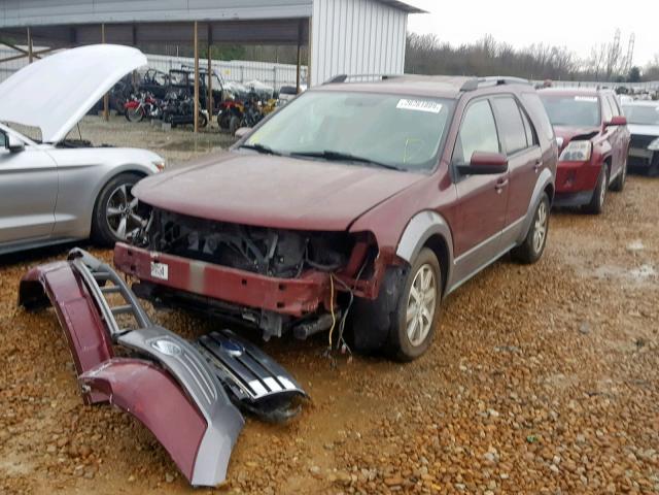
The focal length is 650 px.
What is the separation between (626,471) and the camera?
3121mm

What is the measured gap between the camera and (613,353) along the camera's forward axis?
454cm

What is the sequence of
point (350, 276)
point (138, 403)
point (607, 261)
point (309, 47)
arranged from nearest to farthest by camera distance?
1. point (138, 403)
2. point (350, 276)
3. point (607, 261)
4. point (309, 47)

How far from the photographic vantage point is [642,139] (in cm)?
1352

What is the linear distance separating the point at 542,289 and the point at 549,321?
834 mm

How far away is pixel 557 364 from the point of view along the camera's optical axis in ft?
14.1

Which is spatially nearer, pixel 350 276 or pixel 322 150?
pixel 350 276

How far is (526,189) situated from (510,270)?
99 cm

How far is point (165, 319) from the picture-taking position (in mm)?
4664

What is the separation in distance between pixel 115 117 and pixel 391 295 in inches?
856

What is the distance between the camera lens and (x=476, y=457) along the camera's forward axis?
317 cm

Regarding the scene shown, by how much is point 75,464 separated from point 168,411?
0.50 meters

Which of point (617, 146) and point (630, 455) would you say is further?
point (617, 146)

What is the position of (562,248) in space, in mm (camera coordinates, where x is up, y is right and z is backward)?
(-6, 2672, -7480)

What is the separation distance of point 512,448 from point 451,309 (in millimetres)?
2016

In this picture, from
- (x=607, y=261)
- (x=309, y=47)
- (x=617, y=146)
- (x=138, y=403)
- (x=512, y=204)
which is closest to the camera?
(x=138, y=403)

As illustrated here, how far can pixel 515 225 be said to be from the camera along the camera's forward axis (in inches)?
224

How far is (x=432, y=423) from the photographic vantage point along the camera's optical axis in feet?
11.4

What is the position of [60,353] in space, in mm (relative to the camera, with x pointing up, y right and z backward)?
(-659, -1682, -4078)

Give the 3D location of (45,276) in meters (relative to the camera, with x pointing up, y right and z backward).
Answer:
(-0.19, -1.81, -4.16)

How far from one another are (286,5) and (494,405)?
40.0 ft

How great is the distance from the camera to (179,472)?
114 inches
